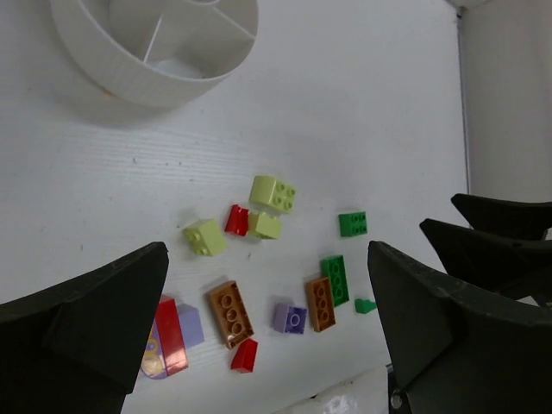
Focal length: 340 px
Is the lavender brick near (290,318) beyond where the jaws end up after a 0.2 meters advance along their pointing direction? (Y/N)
N
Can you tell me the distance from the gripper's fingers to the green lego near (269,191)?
0.232 meters
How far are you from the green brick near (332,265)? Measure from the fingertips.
0.306 meters
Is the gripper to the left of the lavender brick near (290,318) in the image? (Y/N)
Y
